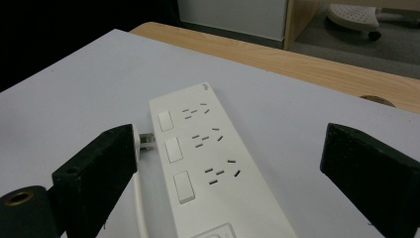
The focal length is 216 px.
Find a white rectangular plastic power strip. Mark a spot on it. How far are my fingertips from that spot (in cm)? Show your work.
Where the fingertips would meet: at (226, 131), depth ≈ 11.2 cm
White rectangular plastic power strip: at (208, 163), depth ≈ 20.8 cm
Forward = object depth − fingertip depth = 20.8 − 11.2 = 9.6 cm
Right of the fingertips ≈ -1.0 cm
Down from the fingertips ≈ 3.7 cm
Distance = √(forward² + right² + down²) = √(9.6² + (-1.0)² + 3.7²) = 10.3 cm
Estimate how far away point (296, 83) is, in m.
0.305
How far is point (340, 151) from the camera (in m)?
0.087
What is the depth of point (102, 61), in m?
0.427
